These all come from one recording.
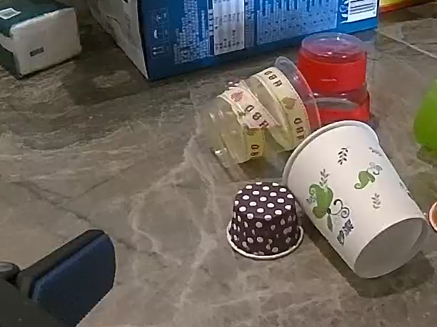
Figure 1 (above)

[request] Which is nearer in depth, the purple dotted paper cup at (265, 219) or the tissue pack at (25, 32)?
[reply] The purple dotted paper cup
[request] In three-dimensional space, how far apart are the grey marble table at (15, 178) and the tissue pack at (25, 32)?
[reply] Approx. 0.210 m
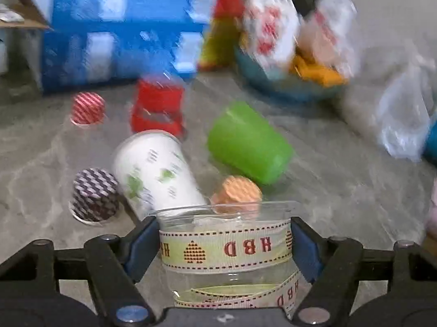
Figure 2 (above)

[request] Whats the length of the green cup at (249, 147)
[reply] Approx. 0.099 m
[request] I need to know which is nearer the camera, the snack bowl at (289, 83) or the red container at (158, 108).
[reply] The red container
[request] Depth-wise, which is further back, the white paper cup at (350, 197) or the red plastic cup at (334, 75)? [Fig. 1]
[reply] The red plastic cup
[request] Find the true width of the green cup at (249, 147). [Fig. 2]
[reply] Approx. 0.068 m
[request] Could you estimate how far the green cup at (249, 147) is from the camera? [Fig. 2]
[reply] Approx. 0.336 m
